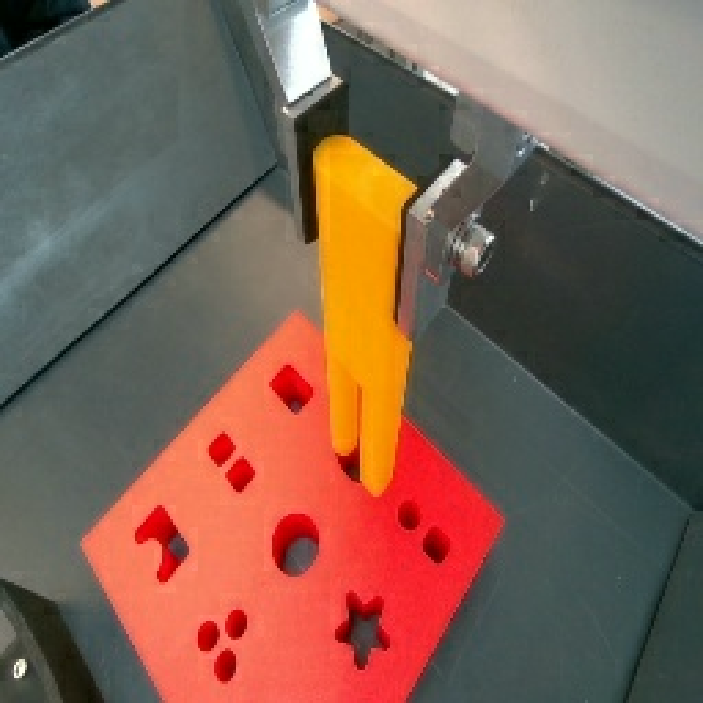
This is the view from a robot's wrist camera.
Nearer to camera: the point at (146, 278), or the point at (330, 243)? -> The point at (330, 243)
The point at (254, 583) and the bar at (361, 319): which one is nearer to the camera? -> The bar at (361, 319)
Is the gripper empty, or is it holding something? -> Holding something
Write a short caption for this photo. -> Gripper holding a yellow peg above a red board
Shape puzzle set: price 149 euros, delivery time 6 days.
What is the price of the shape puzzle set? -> The shape puzzle set costs 149 euros.
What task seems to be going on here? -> Fitting a piece into a matching hole
